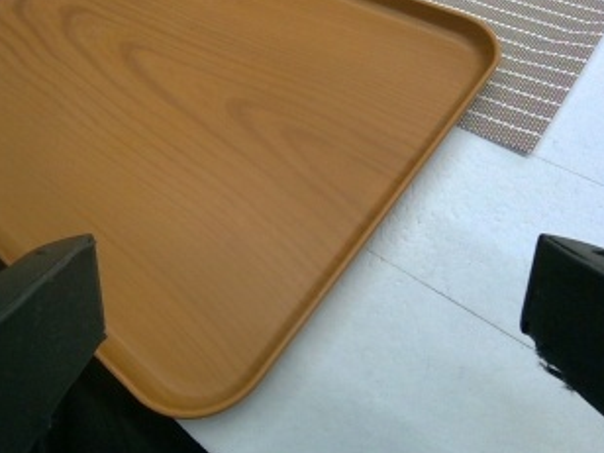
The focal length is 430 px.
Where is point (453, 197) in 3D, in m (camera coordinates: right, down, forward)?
(0.073, -0.014, 0.212)

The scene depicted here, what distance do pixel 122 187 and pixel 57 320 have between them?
164mm

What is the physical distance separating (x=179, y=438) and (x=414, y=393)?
9.5 cm

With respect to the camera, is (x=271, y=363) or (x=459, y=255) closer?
(x=271, y=363)

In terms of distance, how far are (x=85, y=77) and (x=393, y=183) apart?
206 mm

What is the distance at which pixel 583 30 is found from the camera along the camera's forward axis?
0.263 metres

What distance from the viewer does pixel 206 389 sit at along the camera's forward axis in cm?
16.9

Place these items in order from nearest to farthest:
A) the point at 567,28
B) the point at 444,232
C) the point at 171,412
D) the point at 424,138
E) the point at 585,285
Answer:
the point at 585,285, the point at 171,412, the point at 444,232, the point at 424,138, the point at 567,28

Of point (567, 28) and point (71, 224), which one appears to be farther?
point (567, 28)

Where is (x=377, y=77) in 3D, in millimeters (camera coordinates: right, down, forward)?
(43, -86, 247)

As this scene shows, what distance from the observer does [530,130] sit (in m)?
0.229

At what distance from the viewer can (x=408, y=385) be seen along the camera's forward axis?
6.72 inches

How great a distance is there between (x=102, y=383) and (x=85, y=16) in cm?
26.0

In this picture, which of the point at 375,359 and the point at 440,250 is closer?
the point at 375,359

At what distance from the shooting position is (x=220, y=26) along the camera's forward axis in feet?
0.913

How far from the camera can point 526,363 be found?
17.4cm

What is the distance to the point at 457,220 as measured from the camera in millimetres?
205

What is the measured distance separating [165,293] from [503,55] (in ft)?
0.757

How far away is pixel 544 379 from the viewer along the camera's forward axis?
0.170 meters

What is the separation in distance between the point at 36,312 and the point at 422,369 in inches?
5.82

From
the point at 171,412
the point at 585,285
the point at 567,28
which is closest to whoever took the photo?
the point at 585,285

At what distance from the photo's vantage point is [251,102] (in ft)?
0.800

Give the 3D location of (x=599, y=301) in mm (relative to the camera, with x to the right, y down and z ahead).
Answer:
(52, 13, 78)
